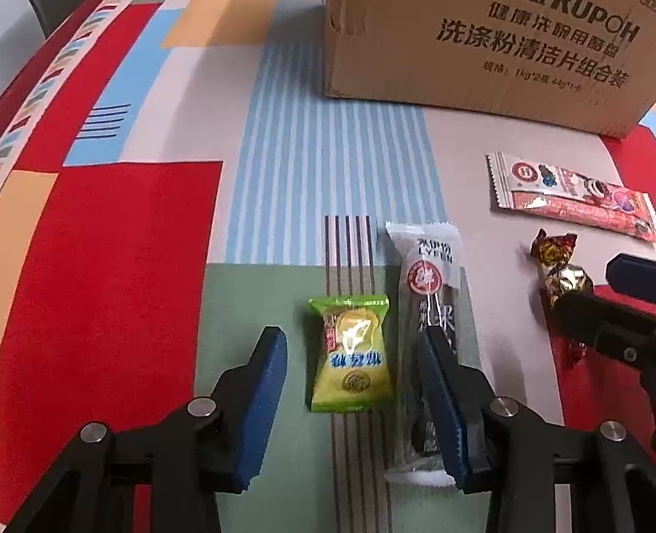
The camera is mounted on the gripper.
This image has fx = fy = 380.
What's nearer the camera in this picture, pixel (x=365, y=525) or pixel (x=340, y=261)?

Pixel (x=365, y=525)

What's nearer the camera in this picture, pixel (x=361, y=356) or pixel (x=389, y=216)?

Pixel (x=361, y=356)

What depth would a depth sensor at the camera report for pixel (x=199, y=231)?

15.7 centimeters

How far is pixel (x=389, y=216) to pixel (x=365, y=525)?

12.8 centimeters

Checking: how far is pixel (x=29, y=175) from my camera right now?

16.2 centimeters

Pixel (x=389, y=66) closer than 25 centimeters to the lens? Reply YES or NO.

YES

